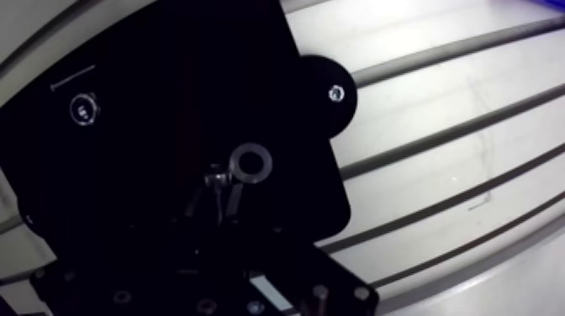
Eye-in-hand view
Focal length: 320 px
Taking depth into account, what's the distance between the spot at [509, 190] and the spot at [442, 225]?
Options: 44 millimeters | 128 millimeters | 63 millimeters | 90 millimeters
63 millimeters
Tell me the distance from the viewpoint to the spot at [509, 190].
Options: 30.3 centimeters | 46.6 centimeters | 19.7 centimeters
19.7 centimeters
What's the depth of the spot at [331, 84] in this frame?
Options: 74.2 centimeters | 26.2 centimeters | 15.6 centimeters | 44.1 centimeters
15.6 centimeters
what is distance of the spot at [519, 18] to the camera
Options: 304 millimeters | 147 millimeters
147 millimeters
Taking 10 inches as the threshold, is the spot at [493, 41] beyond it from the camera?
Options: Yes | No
No
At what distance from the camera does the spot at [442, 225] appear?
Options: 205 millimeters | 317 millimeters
205 millimeters
